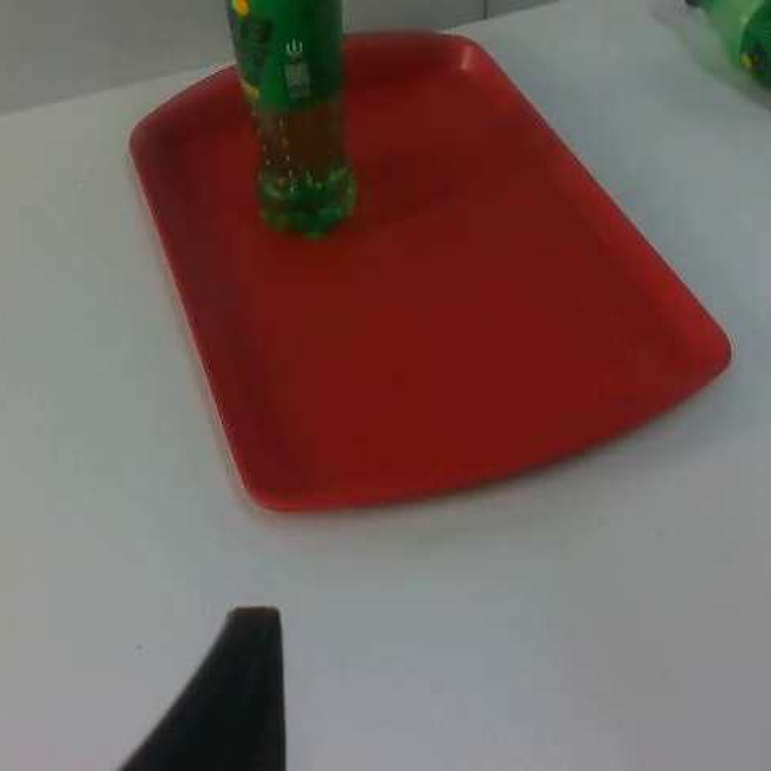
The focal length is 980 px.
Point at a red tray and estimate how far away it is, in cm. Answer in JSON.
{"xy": [489, 325], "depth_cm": 53.9}
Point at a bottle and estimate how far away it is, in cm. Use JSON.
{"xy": [286, 39], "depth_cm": 48.9}
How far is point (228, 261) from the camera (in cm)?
59.1
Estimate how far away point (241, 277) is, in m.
0.582
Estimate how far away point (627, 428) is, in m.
0.474
